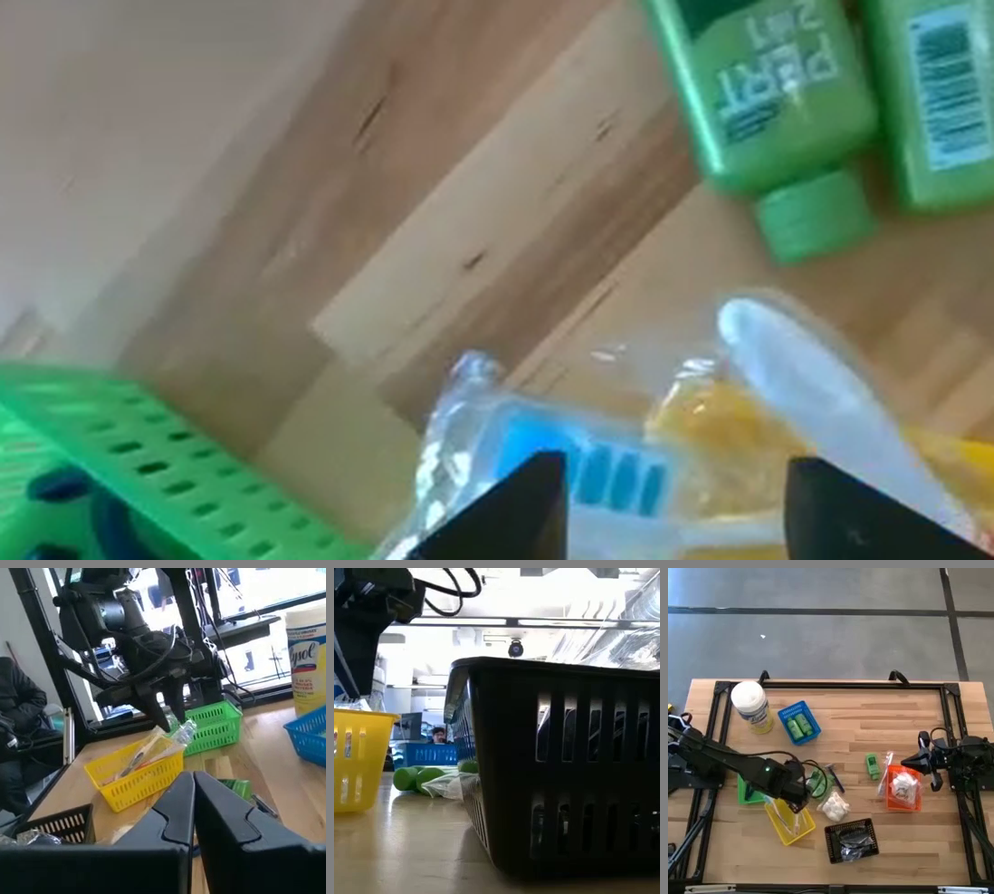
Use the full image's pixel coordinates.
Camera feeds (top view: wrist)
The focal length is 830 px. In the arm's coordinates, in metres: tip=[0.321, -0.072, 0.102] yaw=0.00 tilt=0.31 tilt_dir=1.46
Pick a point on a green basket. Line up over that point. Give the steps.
Green basket: at (0, 504)
Where the gripper would land: (659, 479)
Offset right in the image ≈ -0.152 m
Offset up in the image ≈ -0.020 m
Image right, in the arm's axes = (cos(yaw), sin(yaw)) = (cos(0.00), sin(0.00)) = (1.000, 0.000)
Image up, in the arm's axes = (-sin(yaw), cos(yaw)) = (0.000, 1.000)
Move = offset right * image right + offset up * image up = -0.152 * (1.000, 0.000) + (-0.020) * (0.000, 1.000) = (-0.152, -0.020) m
Target = tip + move = (0.321, -0.072) + (-0.152, -0.020) = (0.169, -0.092) m
Distance to move = sqrt((-0.152)^2 + (-0.020)^2) = 0.153 m
Lined up before moving (within 0.02 m)? 0.153 >= 0.02, so no
